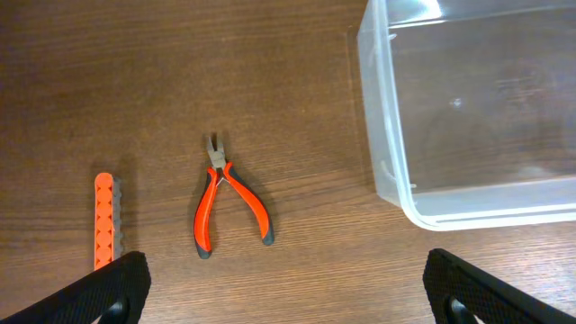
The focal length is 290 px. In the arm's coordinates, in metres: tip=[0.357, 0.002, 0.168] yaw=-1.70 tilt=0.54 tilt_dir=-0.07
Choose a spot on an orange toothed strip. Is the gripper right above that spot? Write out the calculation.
Orange toothed strip: pixel (106, 220)
Spot straight below the gripper: (294, 213)
Gap right in the image ≈ -0.164 m
Gap up in the image ≈ -0.006 m
Image right, in the arm's axes = (cos(yaw), sin(yaw)) = (cos(-1.70), sin(-1.70)) = (-0.129, -0.992)
Image up, in the arm's axes = (-sin(yaw), cos(yaw)) = (0.992, -0.129)
Move = gap right · image right + gap up · image up = -0.164 · (-0.129, -0.992) + (-0.006) · (0.992, -0.129) = (0.015, 0.163) m
Target = tip + move = (0.357, 0.002) + (0.015, 0.163) = (0.372, 0.165) m
Distance to move = √(0.015² + 0.163²) = 0.164 m
Lined up (within 0.02 m)? 0.164 ≥ 0.02, so no
